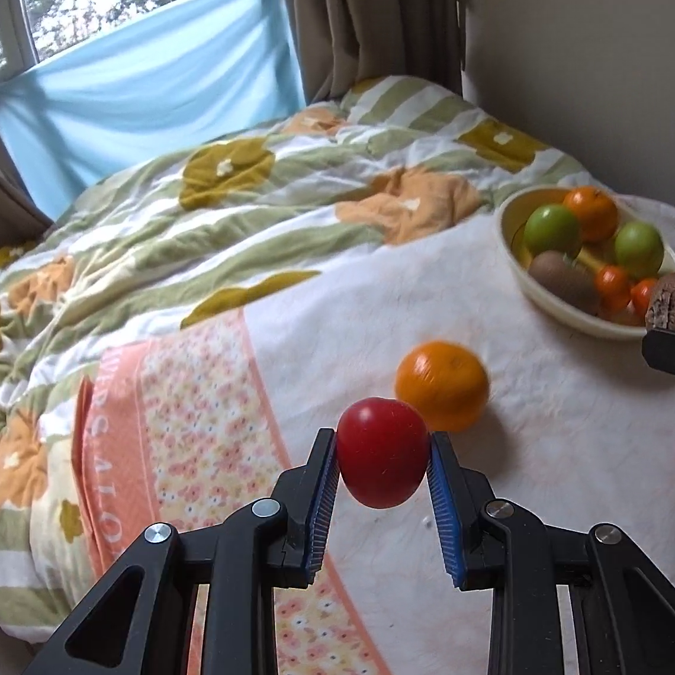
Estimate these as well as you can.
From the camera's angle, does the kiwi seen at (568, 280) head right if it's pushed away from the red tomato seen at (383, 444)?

yes

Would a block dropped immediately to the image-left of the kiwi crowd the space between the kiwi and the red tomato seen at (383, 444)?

yes

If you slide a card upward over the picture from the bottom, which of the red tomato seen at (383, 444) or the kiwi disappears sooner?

the red tomato

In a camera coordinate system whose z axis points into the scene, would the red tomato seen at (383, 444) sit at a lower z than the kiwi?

yes

